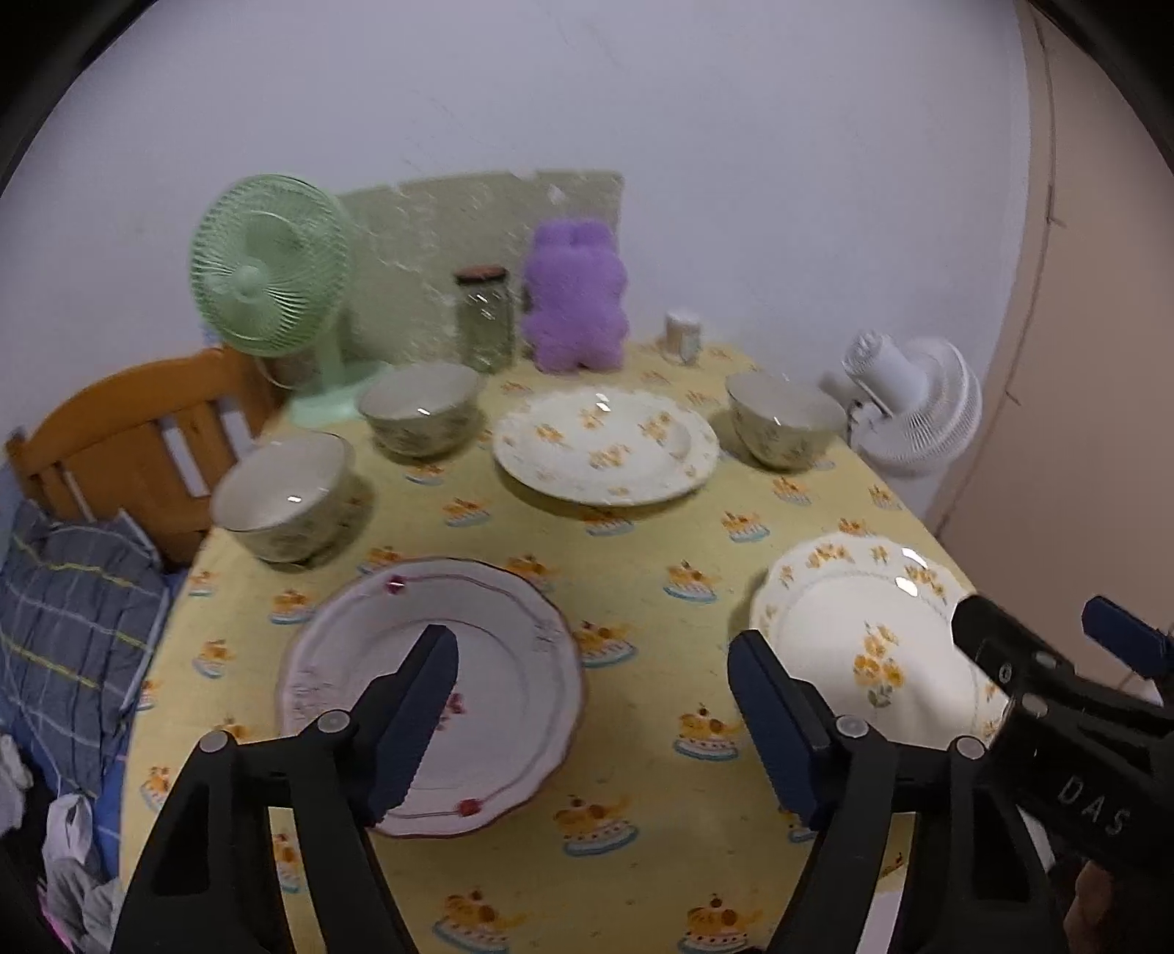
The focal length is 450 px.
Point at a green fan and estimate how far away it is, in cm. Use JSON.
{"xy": [271, 246], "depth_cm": 29.8}
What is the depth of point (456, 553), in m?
0.333
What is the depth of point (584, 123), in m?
0.455
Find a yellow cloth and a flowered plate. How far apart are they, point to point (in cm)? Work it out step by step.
Yellow cloth: pixel (711, 846), depth ≈ 17.7 cm
Flowered plate: pixel (601, 445), depth ≈ 44.6 cm
Difference across the image ≈ 24.0 cm
Depth difference = 44.6 - 17.7 = 26.9 cm
Straight-line distance = √(difference across the image² + depth difference²) = √(24.0² + 26.9²) = 36.1 cm
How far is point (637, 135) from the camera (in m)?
0.477
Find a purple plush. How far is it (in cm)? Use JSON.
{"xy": [577, 276], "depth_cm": 52.7}
